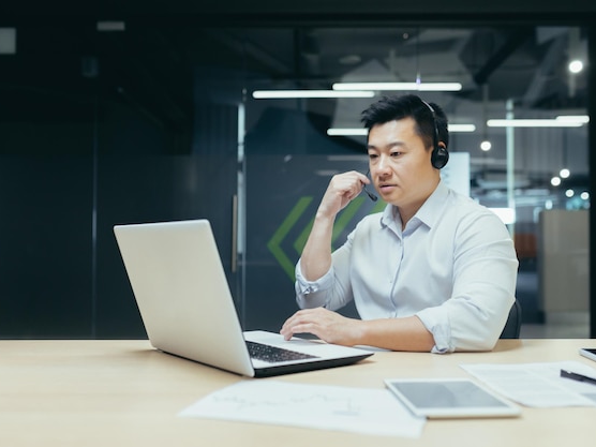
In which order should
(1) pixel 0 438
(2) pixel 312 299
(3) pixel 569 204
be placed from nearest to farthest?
(1) pixel 0 438, (2) pixel 312 299, (3) pixel 569 204

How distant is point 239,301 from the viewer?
14.1 ft

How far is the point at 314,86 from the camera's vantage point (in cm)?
427

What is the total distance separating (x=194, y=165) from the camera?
430cm

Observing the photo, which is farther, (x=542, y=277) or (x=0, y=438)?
(x=542, y=277)

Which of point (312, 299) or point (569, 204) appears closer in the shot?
point (312, 299)

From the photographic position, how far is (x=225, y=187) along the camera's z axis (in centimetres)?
429

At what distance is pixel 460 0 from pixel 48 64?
2.82 metres

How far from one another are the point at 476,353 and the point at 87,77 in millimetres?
3681

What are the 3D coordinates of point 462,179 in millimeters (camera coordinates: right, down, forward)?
(1109, -296, 4207)

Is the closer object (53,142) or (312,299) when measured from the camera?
(312,299)

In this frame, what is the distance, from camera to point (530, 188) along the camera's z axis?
13.8 feet

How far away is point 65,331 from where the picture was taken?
4.38 meters

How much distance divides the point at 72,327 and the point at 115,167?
45.4 inches

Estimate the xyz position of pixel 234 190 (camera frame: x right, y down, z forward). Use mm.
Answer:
(-436, -227, 4284)

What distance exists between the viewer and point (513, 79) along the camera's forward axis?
4240 millimetres

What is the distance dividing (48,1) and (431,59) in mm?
2589

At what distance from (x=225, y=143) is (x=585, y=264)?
2564mm

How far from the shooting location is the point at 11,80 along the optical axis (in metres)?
4.39

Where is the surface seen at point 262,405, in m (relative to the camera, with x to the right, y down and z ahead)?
(-0.05, 0.28, 0.94)

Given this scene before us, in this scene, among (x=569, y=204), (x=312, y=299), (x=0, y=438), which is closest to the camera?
(x=0, y=438)

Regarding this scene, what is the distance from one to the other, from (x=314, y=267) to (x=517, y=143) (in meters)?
2.69

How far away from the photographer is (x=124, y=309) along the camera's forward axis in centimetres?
434
